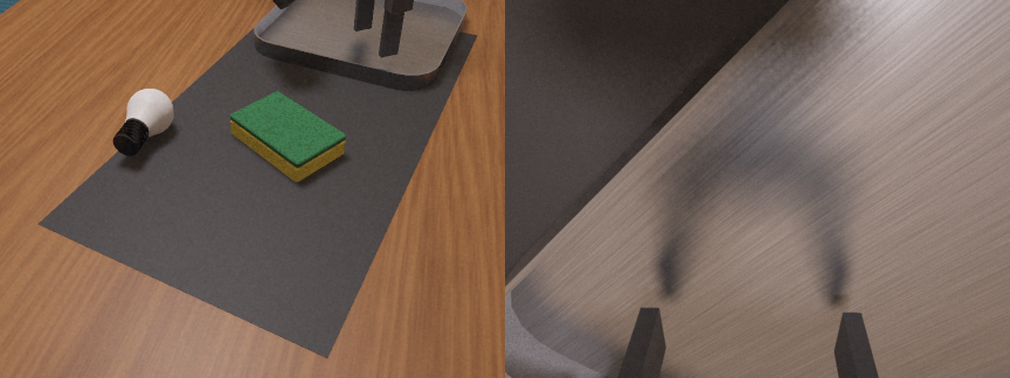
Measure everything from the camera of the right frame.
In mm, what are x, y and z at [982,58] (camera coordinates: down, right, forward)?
(-30, 52, 88)

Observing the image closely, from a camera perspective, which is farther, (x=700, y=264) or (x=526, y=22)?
(x=700, y=264)

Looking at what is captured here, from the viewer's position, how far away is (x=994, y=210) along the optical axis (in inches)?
4.45

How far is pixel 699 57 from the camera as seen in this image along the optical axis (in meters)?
0.09

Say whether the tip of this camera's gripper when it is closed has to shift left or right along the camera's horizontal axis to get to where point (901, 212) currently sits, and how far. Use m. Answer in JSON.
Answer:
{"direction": "right", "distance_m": 0.046}

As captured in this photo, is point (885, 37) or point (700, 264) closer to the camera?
point (885, 37)

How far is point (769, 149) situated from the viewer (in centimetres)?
10.2

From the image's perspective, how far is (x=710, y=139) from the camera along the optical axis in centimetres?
10.1

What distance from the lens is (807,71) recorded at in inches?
3.56

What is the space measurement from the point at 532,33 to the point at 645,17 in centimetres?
2.8

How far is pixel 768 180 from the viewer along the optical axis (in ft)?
0.35

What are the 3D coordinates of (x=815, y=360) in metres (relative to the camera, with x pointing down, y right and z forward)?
(0.072, 0.024, 0.160)

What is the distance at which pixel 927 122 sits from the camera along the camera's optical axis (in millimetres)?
97

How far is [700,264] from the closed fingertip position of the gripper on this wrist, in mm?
29

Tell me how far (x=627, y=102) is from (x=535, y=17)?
0.087ft

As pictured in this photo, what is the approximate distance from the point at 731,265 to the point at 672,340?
0.166ft

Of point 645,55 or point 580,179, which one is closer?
point 645,55

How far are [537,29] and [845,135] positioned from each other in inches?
3.11

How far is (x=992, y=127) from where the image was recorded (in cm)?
9.8

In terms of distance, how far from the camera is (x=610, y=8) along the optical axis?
0.09 metres

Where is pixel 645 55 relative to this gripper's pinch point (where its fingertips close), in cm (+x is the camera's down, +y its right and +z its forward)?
(-8.1, -2.5, -4.1)

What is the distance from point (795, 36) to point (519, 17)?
6.4 cm

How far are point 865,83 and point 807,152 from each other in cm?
2.3

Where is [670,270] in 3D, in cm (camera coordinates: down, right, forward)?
(2.8, -3.0, 13.0)
